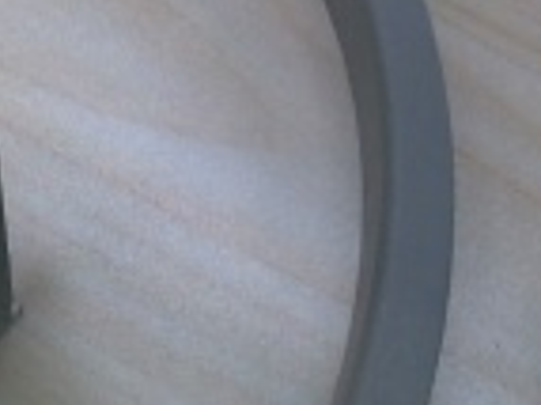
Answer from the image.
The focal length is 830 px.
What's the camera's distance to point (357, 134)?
about 11.4 centimetres
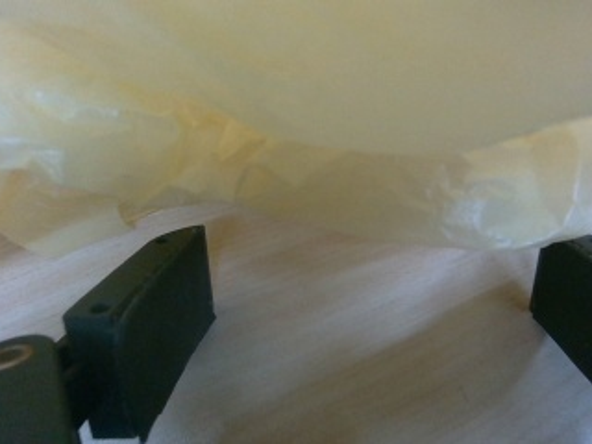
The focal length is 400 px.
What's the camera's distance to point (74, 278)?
about 10.6 centimetres
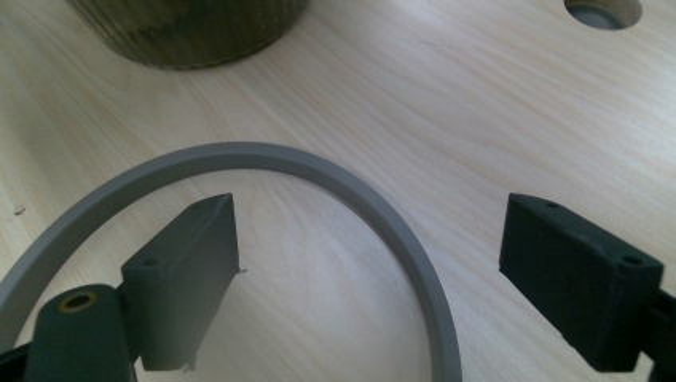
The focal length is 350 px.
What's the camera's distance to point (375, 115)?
about 20.9 centimetres
